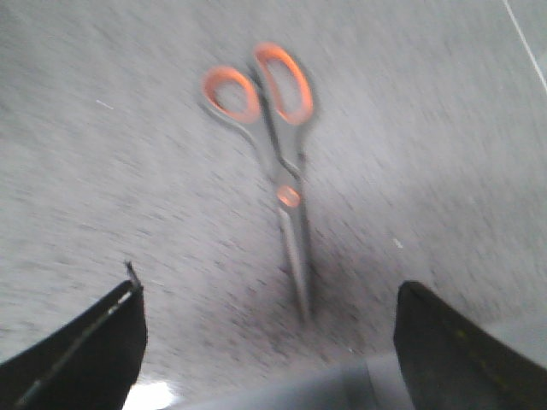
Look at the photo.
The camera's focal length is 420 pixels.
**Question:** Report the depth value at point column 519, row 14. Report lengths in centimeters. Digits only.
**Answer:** 35.6

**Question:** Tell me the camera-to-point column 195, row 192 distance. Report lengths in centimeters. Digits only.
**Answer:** 27.4

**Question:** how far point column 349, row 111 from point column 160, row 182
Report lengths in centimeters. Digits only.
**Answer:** 14.4

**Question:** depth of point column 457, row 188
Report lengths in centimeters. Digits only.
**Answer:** 29.4

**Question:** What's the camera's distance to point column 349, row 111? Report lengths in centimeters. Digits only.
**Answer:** 30.6

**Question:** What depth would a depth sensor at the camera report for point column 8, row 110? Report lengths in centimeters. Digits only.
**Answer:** 27.8

